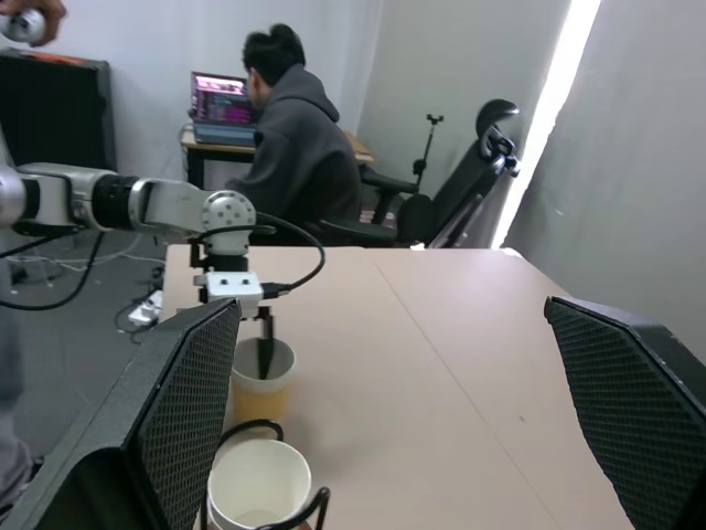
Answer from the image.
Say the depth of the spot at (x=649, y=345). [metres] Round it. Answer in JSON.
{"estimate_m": 0.07}
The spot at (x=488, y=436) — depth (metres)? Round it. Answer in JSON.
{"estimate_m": 0.52}
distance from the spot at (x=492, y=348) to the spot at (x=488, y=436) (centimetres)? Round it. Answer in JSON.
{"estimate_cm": 19}
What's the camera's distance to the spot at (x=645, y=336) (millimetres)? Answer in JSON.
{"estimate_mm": 74}
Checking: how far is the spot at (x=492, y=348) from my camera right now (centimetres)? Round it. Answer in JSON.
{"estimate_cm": 69}
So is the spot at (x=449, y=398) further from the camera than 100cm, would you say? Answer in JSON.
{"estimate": false}
